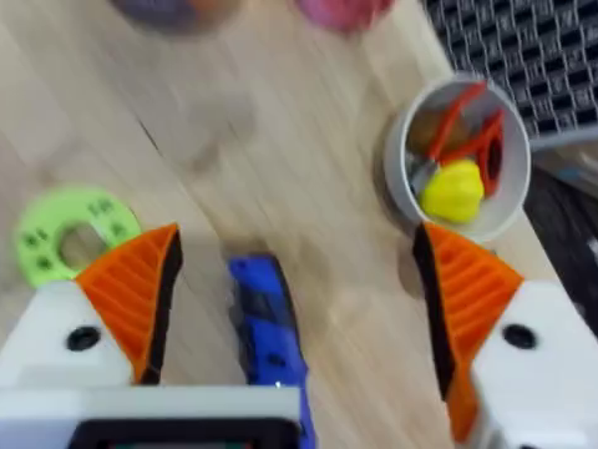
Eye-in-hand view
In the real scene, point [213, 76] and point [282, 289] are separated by one hundred ninety-eight millimetres, point to point.
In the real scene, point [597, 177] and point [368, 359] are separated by one thousand seven hundred fifty-four millimetres, point to point.
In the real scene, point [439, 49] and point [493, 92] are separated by one hundred one millimetres, point to point.
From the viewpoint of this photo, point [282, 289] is three hundred ninety-four millimetres away.
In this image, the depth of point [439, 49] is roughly four hundred ninety-nine millimetres.
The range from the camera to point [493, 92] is four hundred thirty-one millimetres.
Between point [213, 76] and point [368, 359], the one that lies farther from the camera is point [368, 359].
